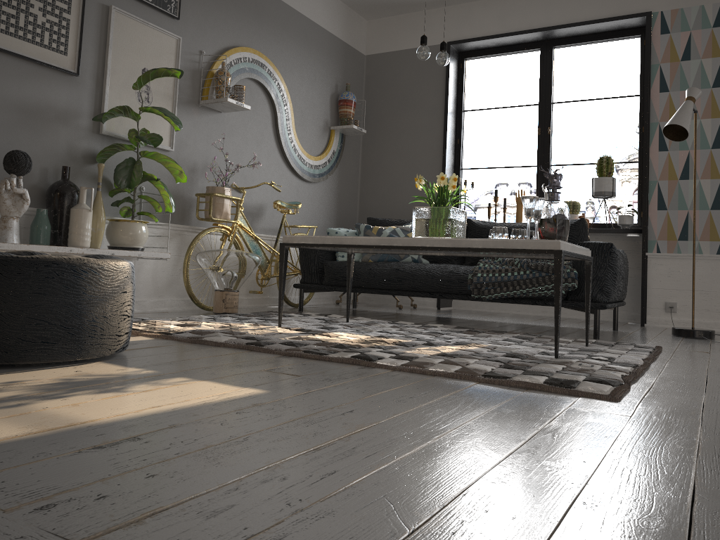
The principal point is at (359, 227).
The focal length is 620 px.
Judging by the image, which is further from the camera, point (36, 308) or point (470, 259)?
point (470, 259)

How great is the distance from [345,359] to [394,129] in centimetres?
439

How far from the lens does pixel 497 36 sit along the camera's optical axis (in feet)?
19.3

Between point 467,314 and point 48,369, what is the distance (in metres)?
4.01

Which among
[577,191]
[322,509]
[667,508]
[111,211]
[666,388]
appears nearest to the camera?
[322,509]

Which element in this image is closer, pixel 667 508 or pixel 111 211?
pixel 667 508

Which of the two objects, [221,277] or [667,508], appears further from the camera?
[221,277]

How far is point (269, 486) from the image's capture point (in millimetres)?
971

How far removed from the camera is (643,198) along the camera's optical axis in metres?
5.12

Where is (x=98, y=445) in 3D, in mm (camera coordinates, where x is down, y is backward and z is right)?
(399, -1140, -480)

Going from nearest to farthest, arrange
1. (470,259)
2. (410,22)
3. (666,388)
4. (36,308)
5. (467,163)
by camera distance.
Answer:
1. (36,308)
2. (666,388)
3. (470,259)
4. (410,22)
5. (467,163)

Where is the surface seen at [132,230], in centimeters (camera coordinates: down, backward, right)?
(2, -366, -134)

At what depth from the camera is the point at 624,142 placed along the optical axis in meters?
34.3

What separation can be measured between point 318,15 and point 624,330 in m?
3.82

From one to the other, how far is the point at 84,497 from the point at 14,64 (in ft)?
10.2

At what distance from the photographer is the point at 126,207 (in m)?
3.82

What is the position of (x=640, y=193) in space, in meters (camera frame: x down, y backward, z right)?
(-0.30, -5.35, 2.41)

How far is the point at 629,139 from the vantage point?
34.2 m

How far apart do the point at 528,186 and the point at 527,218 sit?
3511 centimetres

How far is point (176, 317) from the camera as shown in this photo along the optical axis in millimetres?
3593

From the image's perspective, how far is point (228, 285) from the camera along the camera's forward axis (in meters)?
4.10

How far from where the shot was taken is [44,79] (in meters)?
3.48

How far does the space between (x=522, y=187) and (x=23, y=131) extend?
35.5m
